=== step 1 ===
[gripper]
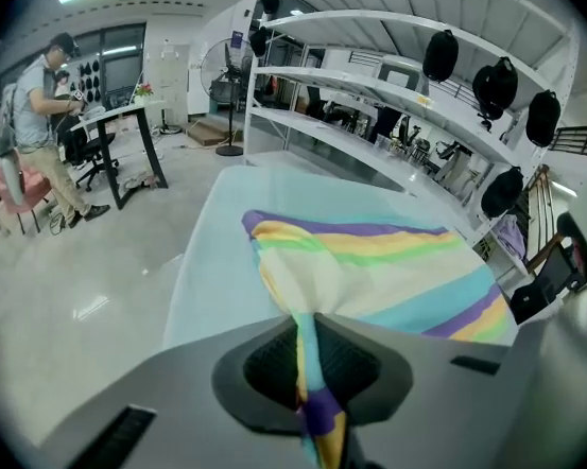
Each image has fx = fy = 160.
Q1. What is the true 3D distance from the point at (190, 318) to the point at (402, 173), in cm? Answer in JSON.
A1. {"answer_cm": 103.9}

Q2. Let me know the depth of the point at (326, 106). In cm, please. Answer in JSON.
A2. {"answer_cm": 169.9}

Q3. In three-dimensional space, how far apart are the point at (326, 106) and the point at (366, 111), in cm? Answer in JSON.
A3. {"answer_cm": 53.1}

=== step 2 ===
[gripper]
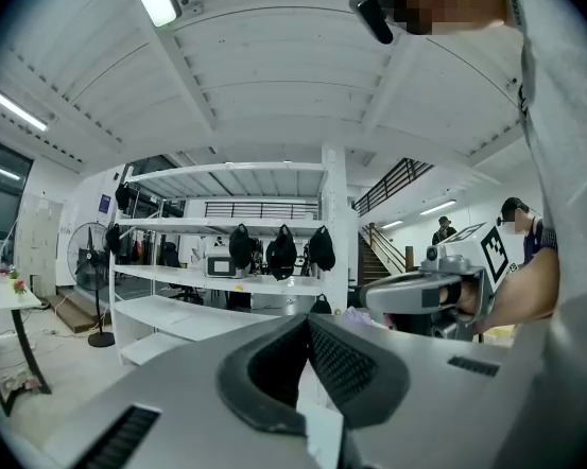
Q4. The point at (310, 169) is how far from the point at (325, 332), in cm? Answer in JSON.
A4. {"answer_cm": 108.1}

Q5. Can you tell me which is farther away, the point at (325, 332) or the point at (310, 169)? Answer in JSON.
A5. {"answer": "point at (310, 169)"}

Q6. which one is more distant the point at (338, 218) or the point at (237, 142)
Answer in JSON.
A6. {"answer": "point at (237, 142)"}

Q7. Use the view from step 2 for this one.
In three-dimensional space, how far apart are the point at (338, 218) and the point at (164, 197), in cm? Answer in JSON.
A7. {"answer_cm": 197.3}

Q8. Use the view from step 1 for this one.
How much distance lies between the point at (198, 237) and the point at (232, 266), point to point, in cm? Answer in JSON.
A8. {"answer_cm": 5.8}

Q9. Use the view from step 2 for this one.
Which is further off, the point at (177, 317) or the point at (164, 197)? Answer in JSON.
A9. {"answer": "point at (164, 197)"}

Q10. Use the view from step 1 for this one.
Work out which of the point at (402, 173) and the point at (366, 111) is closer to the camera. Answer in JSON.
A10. {"answer": "point at (402, 173)"}

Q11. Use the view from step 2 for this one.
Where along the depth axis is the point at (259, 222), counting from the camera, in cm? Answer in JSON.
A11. {"answer_cm": 99.5}

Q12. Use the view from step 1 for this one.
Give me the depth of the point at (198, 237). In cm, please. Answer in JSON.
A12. {"answer_cm": 17.2}

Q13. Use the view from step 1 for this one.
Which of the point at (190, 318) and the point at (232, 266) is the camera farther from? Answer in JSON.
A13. {"answer": "point at (232, 266)"}

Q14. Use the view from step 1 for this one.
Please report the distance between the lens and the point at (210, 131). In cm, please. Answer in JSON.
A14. {"answer_cm": 232.1}

